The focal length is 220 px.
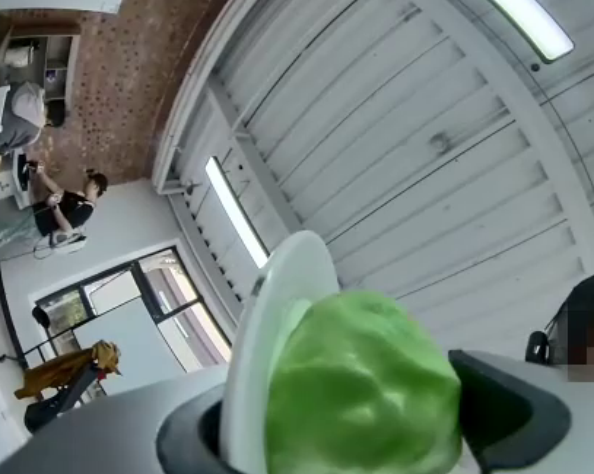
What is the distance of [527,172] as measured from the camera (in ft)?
2.770

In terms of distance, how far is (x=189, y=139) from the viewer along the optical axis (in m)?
3.058

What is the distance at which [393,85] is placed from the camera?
1272mm

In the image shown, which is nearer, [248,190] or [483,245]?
[483,245]

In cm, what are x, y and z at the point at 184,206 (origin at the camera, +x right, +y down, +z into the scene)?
(-178.7, -48.4, 351.6)

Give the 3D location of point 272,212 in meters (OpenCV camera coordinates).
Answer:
(-0.222, -0.219, 2.007)

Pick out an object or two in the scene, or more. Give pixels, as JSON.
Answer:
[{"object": "cabbage", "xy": [361, 410]}]

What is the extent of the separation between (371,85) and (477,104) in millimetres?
755

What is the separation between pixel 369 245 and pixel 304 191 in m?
0.760

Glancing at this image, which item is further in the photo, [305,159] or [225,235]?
[225,235]

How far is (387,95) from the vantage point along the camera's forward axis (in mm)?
1319

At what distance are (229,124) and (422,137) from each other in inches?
70.74

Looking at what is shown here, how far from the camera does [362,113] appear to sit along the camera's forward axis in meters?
1.468

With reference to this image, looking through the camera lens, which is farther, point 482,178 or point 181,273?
point 181,273

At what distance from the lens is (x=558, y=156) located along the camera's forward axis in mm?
612

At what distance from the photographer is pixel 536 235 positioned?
0.871 meters

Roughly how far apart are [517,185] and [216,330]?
391.6cm

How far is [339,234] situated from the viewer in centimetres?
185.7
